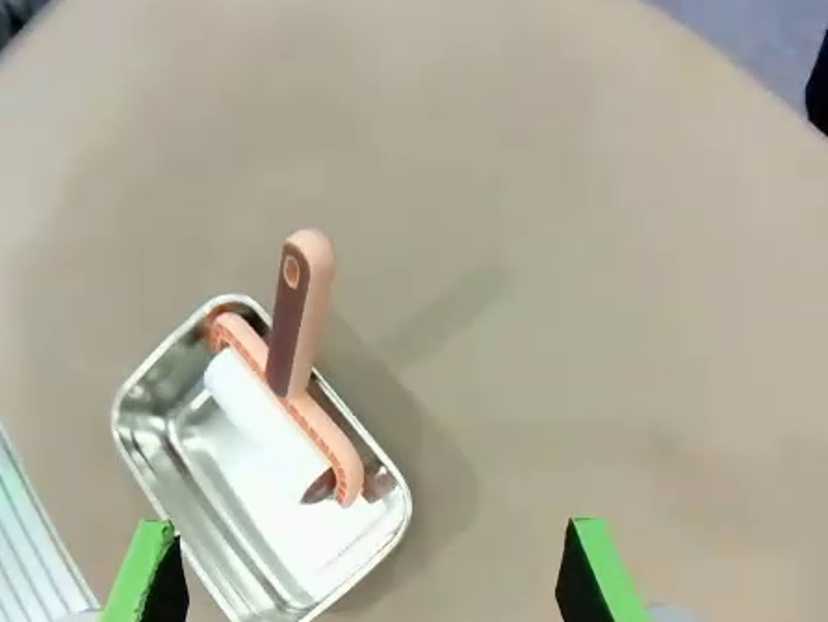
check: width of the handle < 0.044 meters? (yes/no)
Yes
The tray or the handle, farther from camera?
The tray
